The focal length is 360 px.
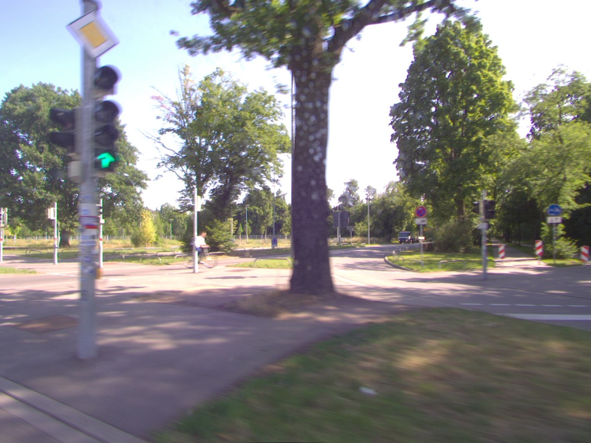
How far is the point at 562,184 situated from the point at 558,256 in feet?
15.0

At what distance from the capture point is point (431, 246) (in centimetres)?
3783

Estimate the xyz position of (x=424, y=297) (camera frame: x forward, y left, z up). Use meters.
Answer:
(9.28, -3.26, -1.87)

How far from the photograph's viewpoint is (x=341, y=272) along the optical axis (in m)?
16.0

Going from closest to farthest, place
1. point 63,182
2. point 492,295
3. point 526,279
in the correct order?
point 492,295, point 526,279, point 63,182

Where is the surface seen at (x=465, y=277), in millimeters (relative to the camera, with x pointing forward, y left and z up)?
(15965, -7386, -2321)

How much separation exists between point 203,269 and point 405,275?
899 centimetres

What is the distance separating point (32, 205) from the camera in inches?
1860

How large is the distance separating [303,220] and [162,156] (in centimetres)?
2281

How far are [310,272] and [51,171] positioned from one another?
45.1 meters

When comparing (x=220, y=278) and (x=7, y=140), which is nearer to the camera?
(x=220, y=278)

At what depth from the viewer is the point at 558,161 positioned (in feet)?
73.4

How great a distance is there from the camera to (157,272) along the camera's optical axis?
15190 mm

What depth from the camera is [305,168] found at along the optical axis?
7835mm

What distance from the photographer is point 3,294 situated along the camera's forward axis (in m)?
8.71

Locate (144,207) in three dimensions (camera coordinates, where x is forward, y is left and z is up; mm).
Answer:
(50715, 21444, 1858)

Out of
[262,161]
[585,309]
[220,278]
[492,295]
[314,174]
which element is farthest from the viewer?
[262,161]

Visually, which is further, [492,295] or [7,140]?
[7,140]

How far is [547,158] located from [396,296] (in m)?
18.2

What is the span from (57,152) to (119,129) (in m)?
47.8

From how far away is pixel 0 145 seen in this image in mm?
38494

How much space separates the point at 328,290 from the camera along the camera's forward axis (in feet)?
25.3

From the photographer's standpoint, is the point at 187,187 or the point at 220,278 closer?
the point at 220,278
